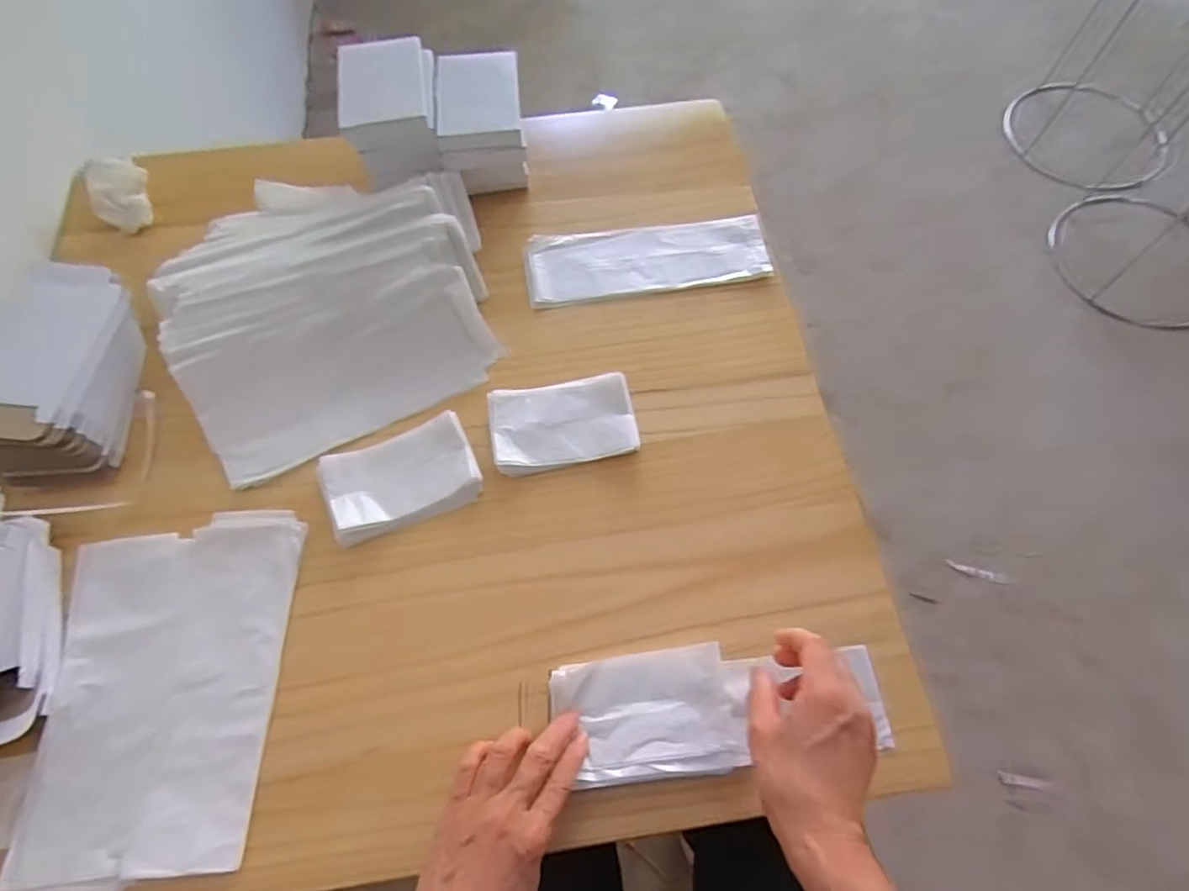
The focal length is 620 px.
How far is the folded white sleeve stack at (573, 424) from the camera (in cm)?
57.7
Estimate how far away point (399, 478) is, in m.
0.545
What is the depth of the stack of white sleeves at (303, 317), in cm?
61.0
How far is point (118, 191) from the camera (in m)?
0.658
